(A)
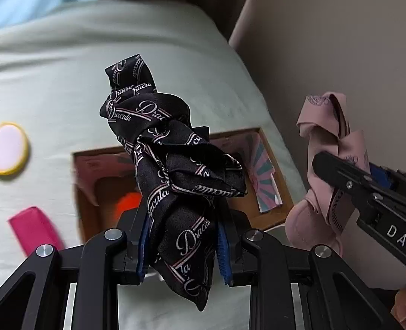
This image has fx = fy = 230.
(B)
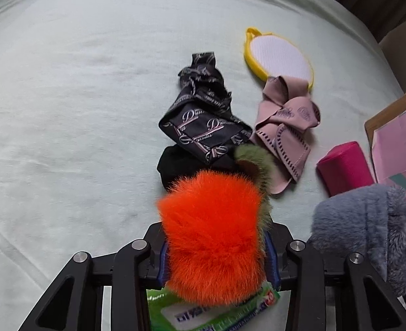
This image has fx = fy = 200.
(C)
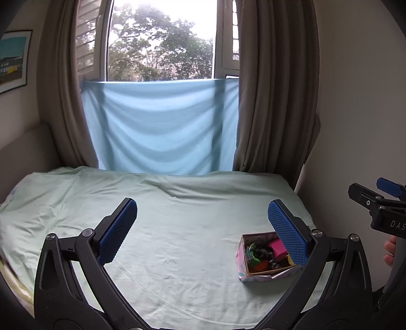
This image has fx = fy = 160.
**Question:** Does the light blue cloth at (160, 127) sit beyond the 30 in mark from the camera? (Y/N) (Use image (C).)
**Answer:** Y.

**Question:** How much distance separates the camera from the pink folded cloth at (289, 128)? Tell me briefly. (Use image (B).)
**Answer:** About 7.8 in from the camera.

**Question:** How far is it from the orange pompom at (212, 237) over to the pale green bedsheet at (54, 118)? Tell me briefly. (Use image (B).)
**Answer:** Just about 8.0 in.

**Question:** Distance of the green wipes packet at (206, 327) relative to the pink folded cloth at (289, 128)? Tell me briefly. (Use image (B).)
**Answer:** Roughly 7.8 in.

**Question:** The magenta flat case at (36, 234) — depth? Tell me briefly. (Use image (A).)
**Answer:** 11.2 in or so.

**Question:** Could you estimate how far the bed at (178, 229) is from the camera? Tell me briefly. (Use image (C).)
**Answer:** Roughly 28.2 in from the viewpoint.

